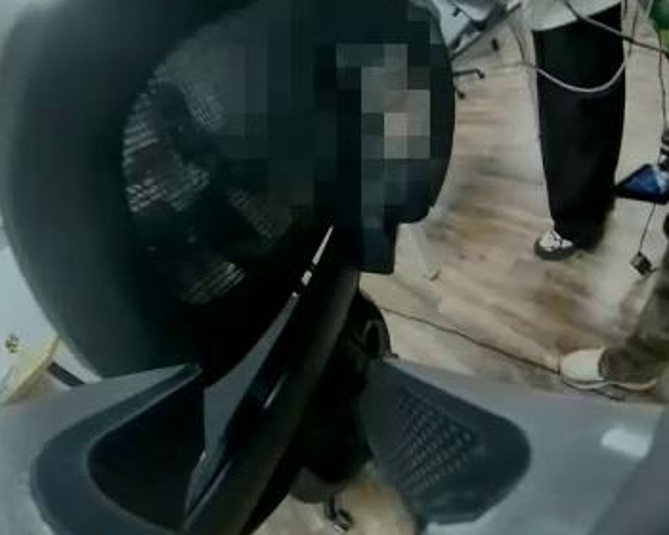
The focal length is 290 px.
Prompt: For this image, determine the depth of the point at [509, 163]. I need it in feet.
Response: about 4.7 feet

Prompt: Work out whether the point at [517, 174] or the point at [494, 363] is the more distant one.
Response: the point at [517, 174]

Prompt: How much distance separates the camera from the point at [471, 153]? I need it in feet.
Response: about 5.4 feet

